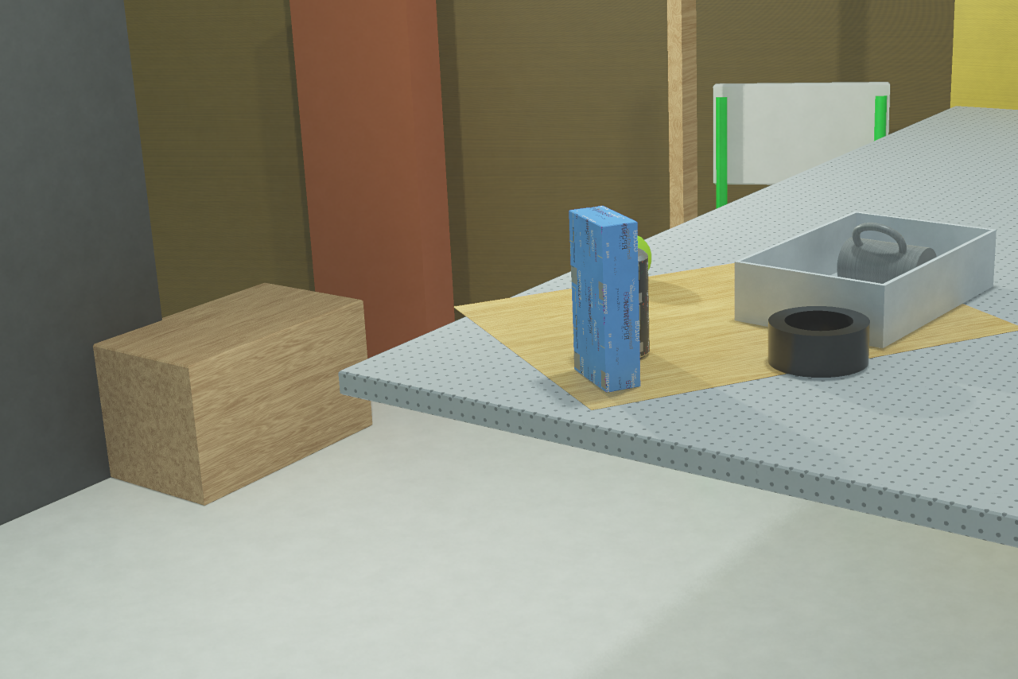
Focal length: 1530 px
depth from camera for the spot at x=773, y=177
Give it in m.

3.78 meters

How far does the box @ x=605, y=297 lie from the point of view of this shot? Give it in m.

1.62 meters

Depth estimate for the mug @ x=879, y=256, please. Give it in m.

1.92 meters

